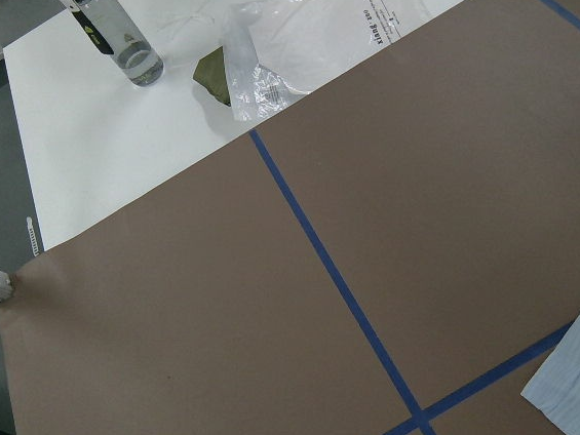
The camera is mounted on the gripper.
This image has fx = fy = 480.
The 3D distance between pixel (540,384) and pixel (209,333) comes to 32.7 centimeters.
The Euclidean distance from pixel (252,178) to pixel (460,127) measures 25.5 centimeters.
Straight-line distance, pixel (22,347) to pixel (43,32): 77.2 centimeters.
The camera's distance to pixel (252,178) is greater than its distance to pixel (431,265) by 11.4 centimeters.
